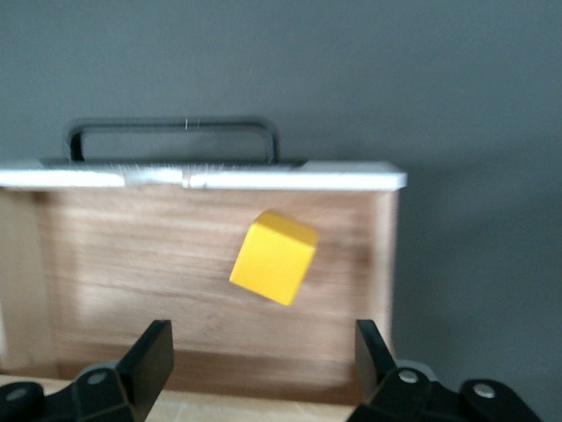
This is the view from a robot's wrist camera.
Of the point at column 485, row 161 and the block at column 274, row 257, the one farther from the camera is the point at column 485, row 161.
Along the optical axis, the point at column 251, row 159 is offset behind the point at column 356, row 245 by 11 centimetres.
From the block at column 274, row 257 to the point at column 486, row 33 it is 30 centimetres.
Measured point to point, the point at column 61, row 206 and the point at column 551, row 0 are 48 centimetres apart.
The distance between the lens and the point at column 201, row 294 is 32 centimetres.
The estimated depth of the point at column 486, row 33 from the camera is 36 centimetres.
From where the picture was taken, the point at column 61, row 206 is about 31 centimetres away.
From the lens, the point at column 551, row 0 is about 35 centimetres away.
